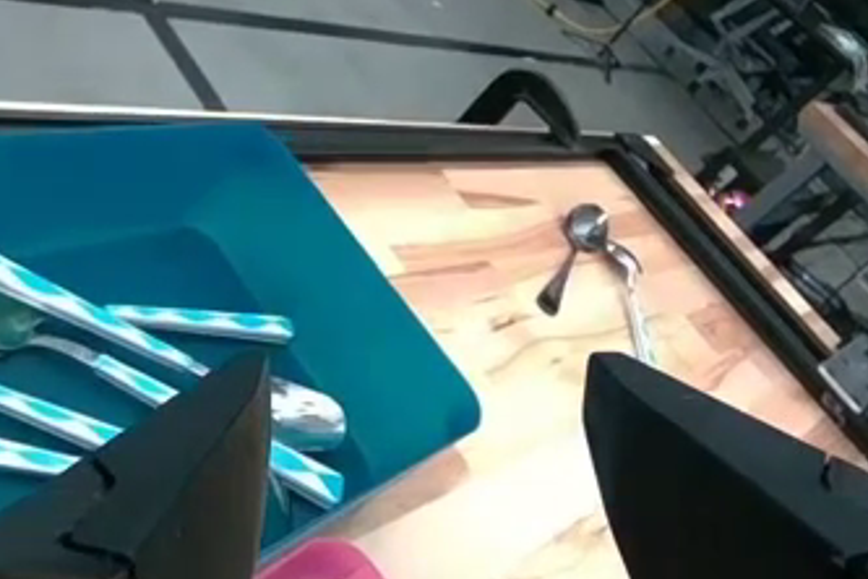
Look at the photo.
The arm's lateral step to align the jaws with the blue tray seen at <173, 217> is 0.101 m to the left.
Depth-wise, along the approach, the blue tray seen at <173, 217> lies in front of the fingers by 0.305 m.
